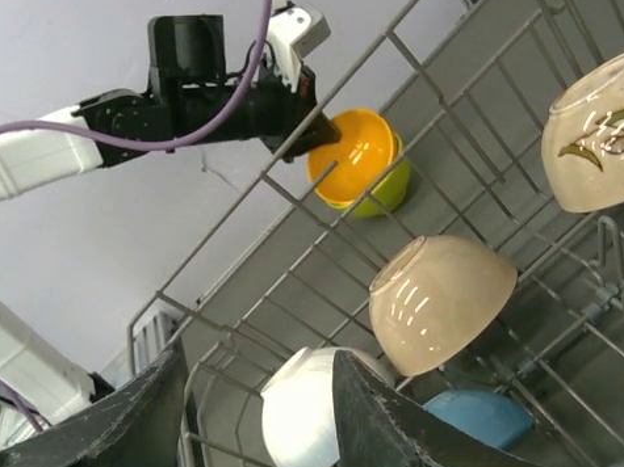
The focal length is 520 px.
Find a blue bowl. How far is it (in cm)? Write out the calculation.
Location: (494, 419)
Edges: (444, 392), (524, 435)
Size in pixels = sqrt((524 - 444)^2 + (435 - 392)^2) = 91 px
True size ≈ 4.8 cm
Depth = focal length * true size / size in pixels = 520 * 4.8 / 91 = 27.4 cm
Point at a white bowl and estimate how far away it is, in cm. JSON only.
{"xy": [298, 408], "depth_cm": 37.8}
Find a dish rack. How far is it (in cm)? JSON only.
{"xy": [587, 345], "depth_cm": 37.5}
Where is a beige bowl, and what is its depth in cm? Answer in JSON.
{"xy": [616, 137], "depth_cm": 30.8}
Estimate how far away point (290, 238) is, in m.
0.75
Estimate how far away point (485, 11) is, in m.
0.69
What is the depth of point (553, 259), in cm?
42.7
